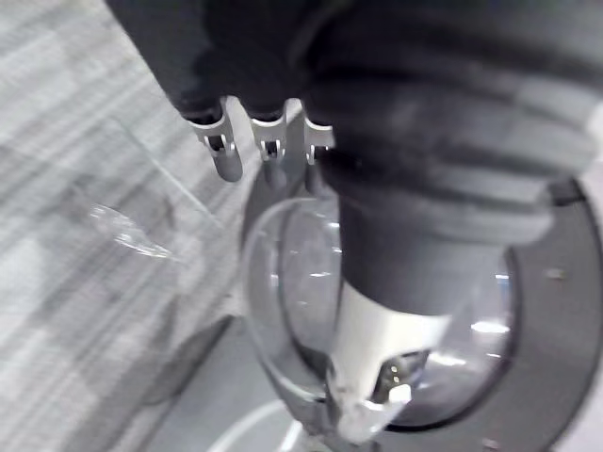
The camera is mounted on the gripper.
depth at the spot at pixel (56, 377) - 0.456 m
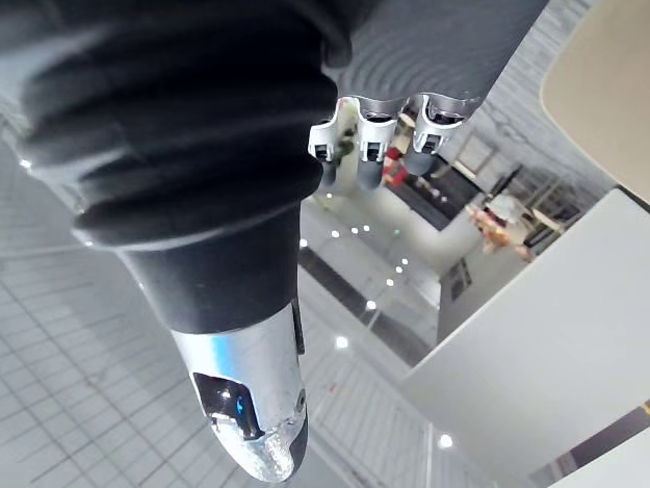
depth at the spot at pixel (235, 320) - 0.069 m
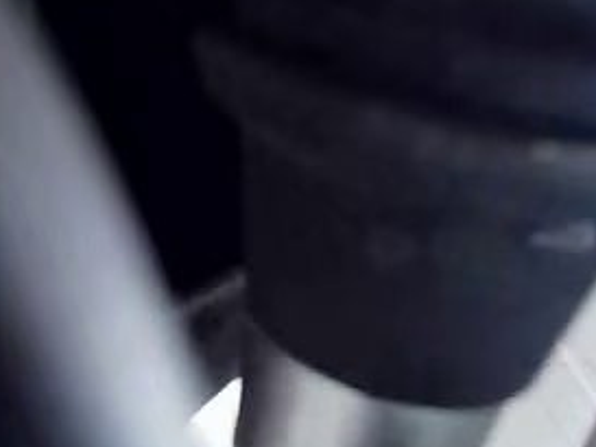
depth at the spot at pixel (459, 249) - 0.097 m
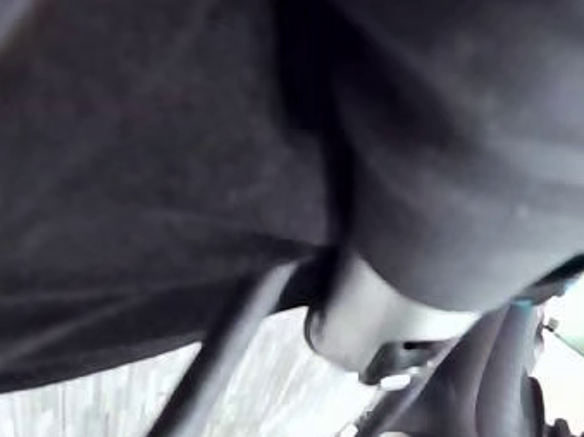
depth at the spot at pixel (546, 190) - 0.078 m
